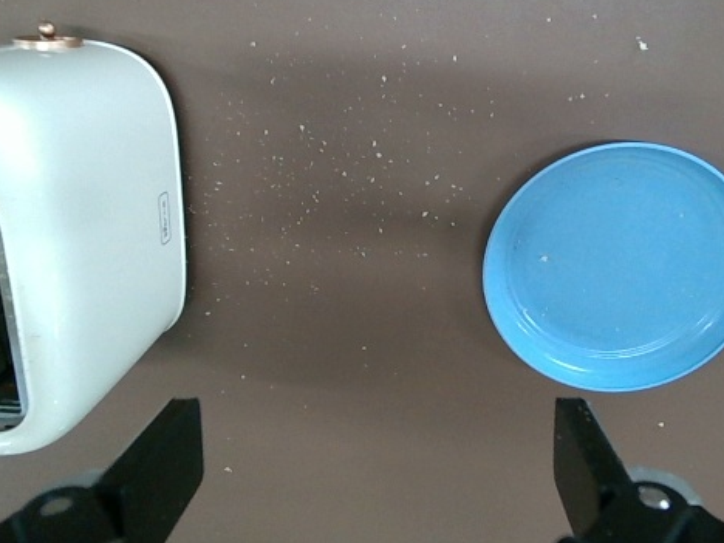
**Question:** Would turning the camera right reduce the error in centring the white rounded toaster?
**Answer:** No

**Question:** Say someone nudges the white rounded toaster straight toward the middle of the picture. Would it slide right or left?
**Answer:** Right

